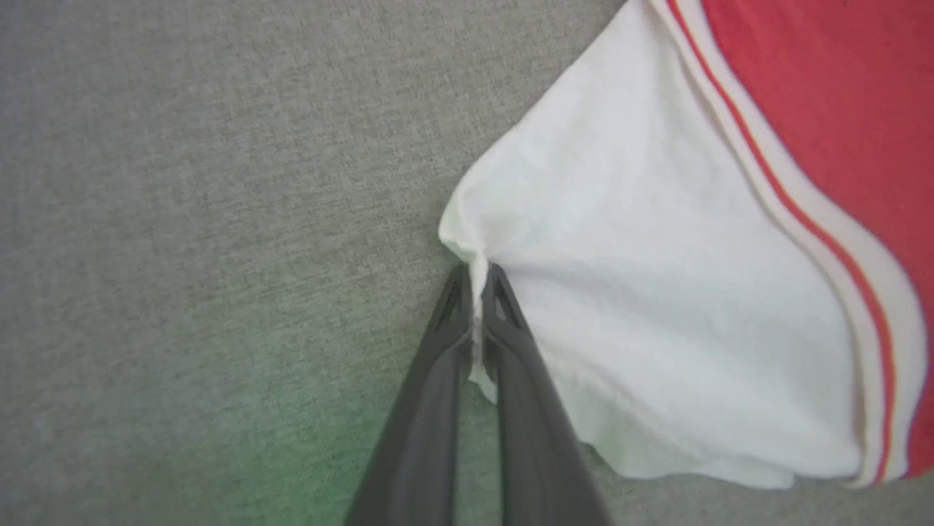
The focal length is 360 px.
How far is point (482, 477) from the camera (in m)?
0.090
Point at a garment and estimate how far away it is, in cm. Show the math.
Location: (715, 294)
Opposite edges: (603, 32), (765, 487)
Span in the image = √((765 − 603)² + (487 − 32)²) = 483 px
Physical span ≈ 13.6 cm
Distance from the camera = focal length × physical span / span in the image = 360 × 13.6 / 483 = 10.1 cm
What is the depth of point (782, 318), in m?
0.094
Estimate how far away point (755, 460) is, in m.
0.090
